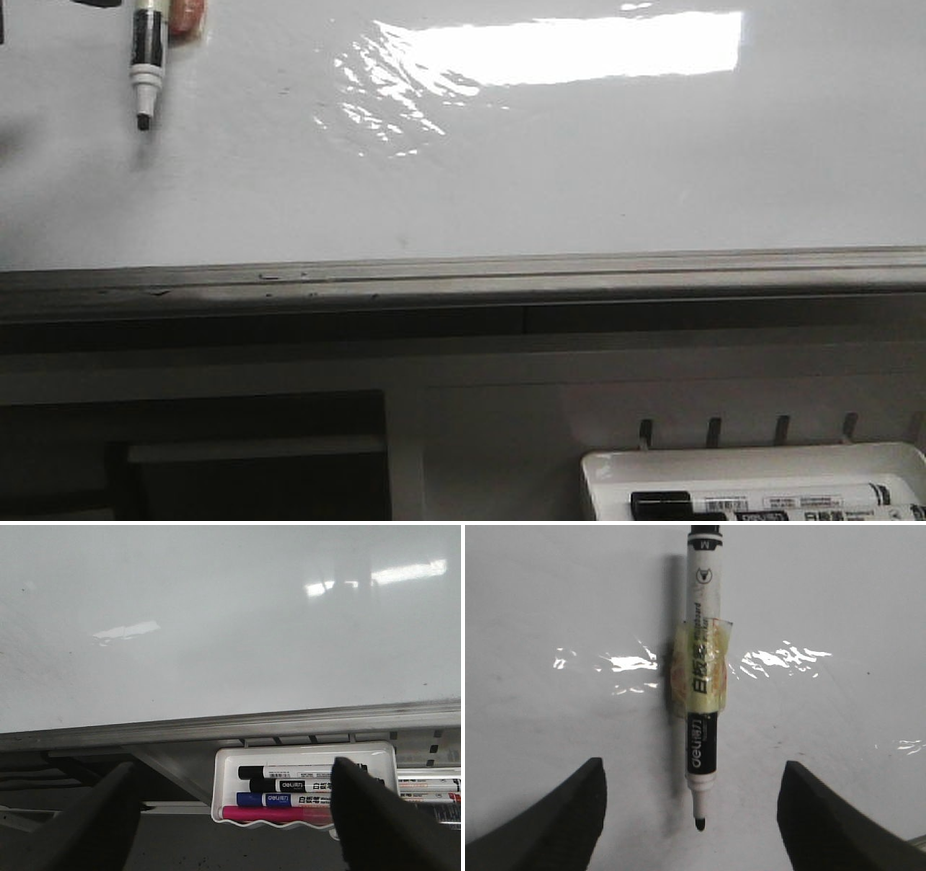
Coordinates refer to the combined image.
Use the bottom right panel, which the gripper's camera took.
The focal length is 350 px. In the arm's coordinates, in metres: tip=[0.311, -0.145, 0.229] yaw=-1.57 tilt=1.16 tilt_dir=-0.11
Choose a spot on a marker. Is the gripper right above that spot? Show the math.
Marker: at (702, 684)
Going straight down, the gripper lands at: (644, 866)
Gap right in the picture ≈ 0.004 m
Gap up in the picture ≈ 0.051 m
Picture right, in the arm's axes = (cos(yaw), sin(yaw)) = (cos(-1.57), sin(-1.57)) = (0.001, -1.000)
Picture up, in the arm's axes = (-sin(yaw), cos(yaw)) = (1.000, 0.001)
Move = gap right · picture right + gap up · picture up = 0.004 · (0.001, -1.000) + 0.051 · (1.000, 0.001) = (0.051, -0.004) m
New position = tip + move = (0.311, -0.145) + (0.051, -0.004) = (0.362, -0.149) m
Distance to move = √(0.051² + (-0.004)²) = 0.051 m
Lined up (within 0.02 m)? 0.051 ≥ 0.02, so no
